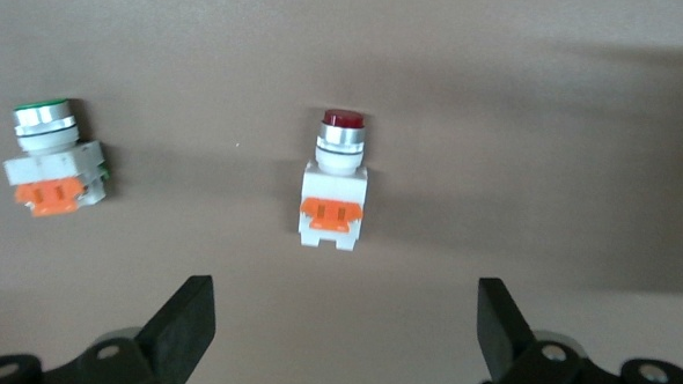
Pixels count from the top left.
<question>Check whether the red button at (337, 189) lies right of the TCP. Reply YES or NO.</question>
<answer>NO</answer>
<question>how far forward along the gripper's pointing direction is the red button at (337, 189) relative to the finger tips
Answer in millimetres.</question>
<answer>98</answer>
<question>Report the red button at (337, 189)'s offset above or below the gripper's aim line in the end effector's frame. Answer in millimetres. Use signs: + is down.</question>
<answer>-22</answer>
